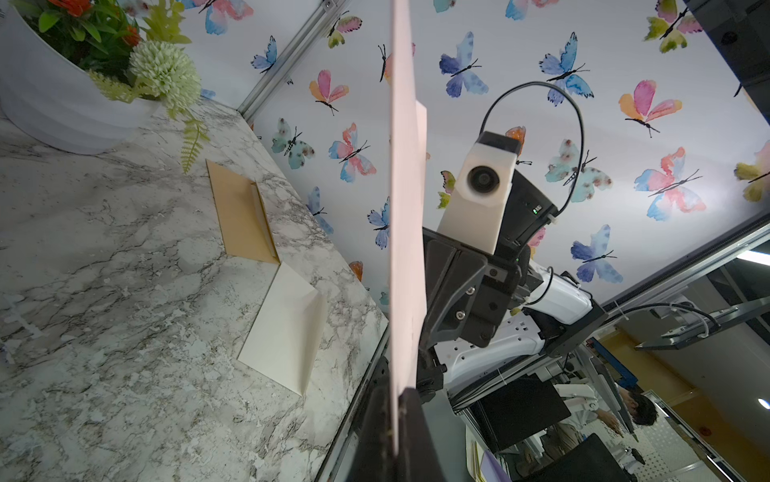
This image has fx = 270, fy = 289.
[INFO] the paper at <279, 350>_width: 124 millimetres.
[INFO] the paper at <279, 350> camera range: 424 millimetres.
